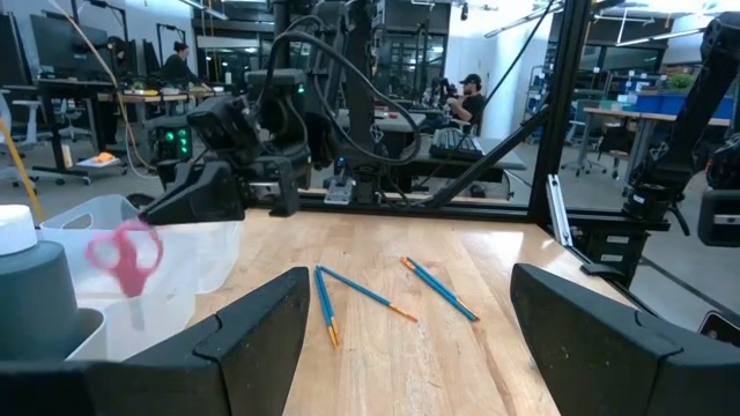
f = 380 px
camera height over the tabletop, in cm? 25.5
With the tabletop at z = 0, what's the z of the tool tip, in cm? 20.1
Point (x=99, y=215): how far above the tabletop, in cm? 6.3
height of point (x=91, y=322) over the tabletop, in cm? 8.2
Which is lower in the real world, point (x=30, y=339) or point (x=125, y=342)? point (x=125, y=342)
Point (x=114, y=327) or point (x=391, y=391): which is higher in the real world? point (x=114, y=327)
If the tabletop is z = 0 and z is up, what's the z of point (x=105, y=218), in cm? 5.6
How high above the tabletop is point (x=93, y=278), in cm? 2.6
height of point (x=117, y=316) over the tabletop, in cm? 7.9
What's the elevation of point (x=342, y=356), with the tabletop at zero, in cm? 0.0
